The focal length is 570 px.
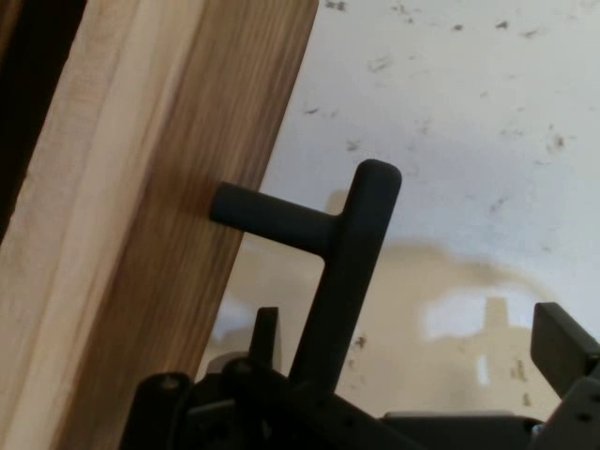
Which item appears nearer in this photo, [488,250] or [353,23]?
[488,250]

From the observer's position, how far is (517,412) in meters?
0.228

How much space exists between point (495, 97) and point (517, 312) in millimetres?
91

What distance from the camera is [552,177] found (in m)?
0.237

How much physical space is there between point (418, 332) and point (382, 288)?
2.3 cm

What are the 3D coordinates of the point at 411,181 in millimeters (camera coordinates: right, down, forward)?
(48, -19, 245)

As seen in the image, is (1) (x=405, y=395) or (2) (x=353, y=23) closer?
(1) (x=405, y=395)

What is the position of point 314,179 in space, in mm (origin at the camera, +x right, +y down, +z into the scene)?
(6, -20, 252)

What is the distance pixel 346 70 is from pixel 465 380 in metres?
0.143

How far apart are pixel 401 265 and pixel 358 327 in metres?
0.032

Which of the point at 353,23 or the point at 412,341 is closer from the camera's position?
the point at 412,341

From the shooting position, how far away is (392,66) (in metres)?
0.253

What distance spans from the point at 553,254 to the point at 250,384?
0.532 feet

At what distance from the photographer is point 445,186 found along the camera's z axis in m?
0.243

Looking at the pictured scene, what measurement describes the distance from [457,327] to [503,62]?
0.115 m

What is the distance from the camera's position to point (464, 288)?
0.236m

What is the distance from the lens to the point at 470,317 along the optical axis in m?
0.235

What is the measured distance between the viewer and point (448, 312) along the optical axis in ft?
0.775

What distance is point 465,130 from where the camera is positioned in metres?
0.245

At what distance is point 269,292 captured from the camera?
249 millimetres

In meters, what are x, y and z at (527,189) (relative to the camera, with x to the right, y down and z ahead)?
(0.094, -0.014, 0.238)
